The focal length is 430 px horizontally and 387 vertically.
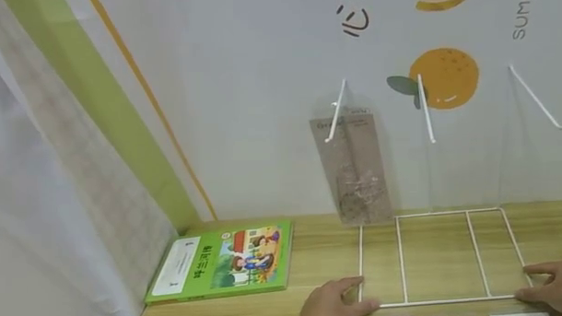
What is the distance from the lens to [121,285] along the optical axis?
0.660 metres

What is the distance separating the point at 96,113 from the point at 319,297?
1.271 ft

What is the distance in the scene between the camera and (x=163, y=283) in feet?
2.387

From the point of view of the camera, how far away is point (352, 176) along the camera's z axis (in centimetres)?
61.2

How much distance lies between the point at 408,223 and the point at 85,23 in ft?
1.736

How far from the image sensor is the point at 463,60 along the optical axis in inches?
22.27

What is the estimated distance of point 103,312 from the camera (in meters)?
0.669

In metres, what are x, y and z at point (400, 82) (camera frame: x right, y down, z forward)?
(0.169, -0.119, 0.610)

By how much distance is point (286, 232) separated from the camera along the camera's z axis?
754 millimetres

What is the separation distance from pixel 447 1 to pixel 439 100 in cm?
15.0

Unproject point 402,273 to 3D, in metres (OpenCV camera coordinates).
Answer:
(0.183, 0.197, 0.628)

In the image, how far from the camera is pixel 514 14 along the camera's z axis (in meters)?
0.530

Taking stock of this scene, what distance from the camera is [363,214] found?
65.2 centimetres

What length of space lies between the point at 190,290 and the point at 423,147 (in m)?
0.446

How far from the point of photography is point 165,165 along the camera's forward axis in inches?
28.13

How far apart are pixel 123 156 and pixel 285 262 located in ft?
0.950

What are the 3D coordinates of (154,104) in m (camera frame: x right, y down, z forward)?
(-0.162, -0.075, 0.643)

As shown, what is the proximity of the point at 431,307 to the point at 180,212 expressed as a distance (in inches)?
18.42
